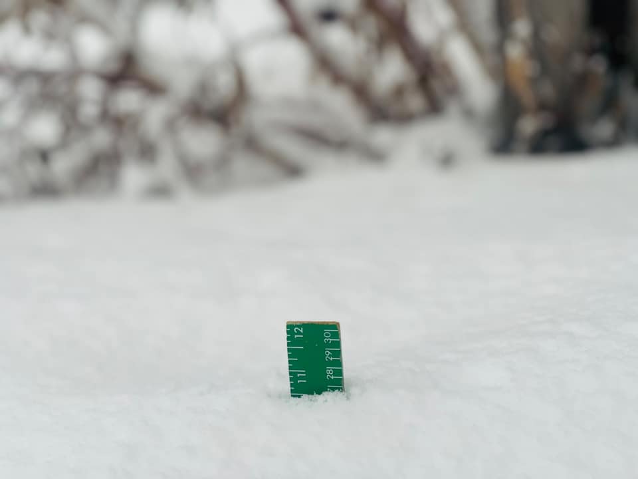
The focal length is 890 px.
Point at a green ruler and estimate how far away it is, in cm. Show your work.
Location: (314, 358)
Edge pixels: (311, 322), (317, 394)
Size in pixels = sqrt((317 - 311)^2 + (394 - 322)^2) = 72 px
Actual size ≈ 3.7 cm
Depth = focal length * actual size / size in pixels = 890 * 3.7 / 72 = 45.7 cm
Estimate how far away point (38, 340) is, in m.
0.56
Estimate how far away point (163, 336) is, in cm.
57.8
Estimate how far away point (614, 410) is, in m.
0.42
